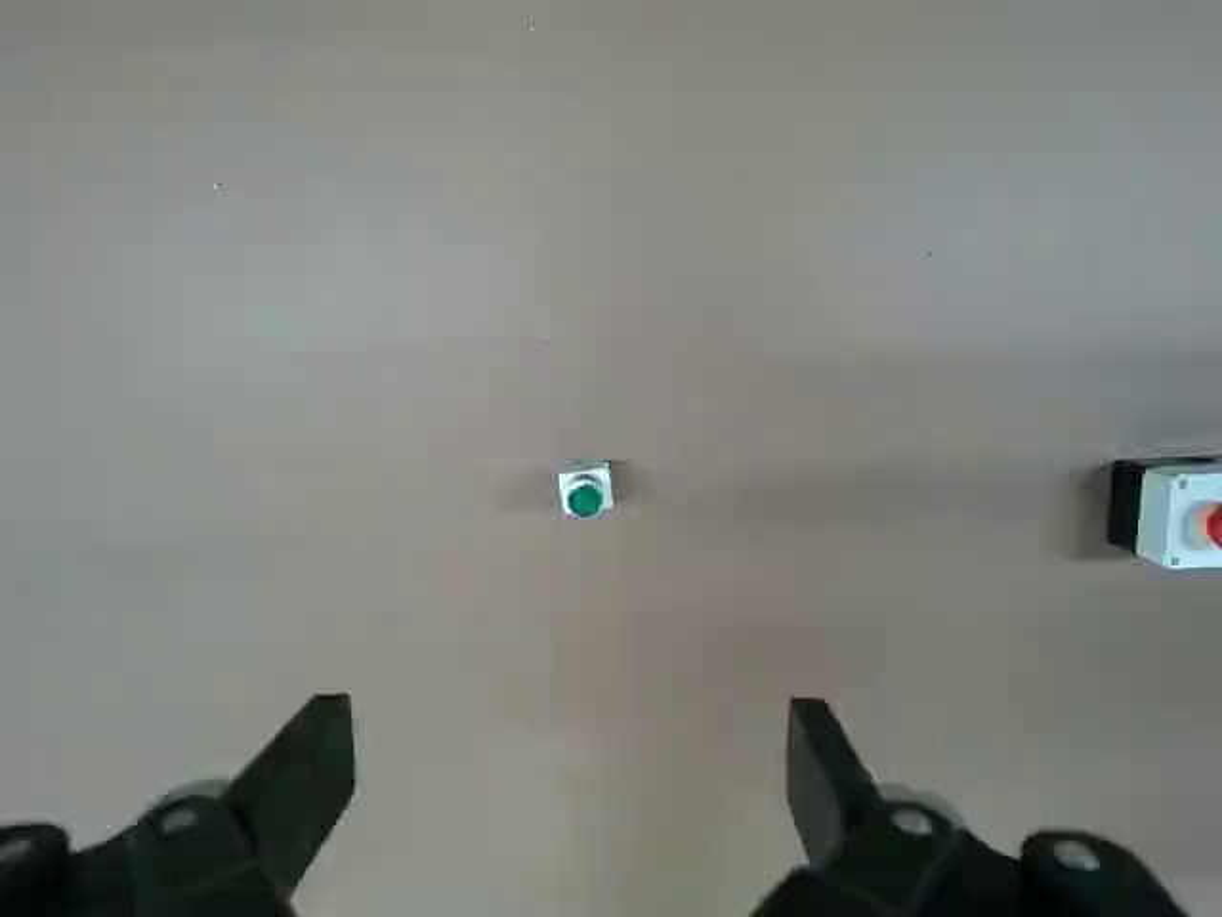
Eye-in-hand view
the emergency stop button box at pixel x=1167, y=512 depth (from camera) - 21.3 inches
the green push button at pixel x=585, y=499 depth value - 21.3 inches
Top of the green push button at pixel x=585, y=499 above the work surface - 2.2 inches
